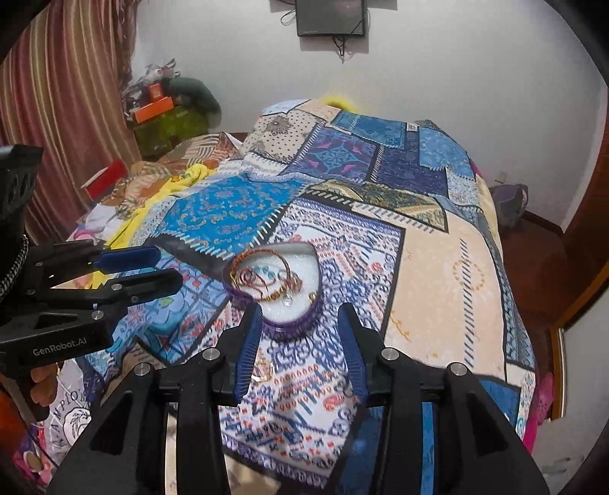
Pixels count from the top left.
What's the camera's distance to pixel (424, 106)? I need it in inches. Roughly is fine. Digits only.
42

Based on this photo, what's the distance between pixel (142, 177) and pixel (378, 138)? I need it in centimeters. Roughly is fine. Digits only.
97

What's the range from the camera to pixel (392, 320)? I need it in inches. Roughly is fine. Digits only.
9

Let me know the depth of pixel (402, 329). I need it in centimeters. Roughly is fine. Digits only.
22

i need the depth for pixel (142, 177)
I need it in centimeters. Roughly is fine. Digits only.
85

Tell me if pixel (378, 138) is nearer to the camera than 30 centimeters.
no

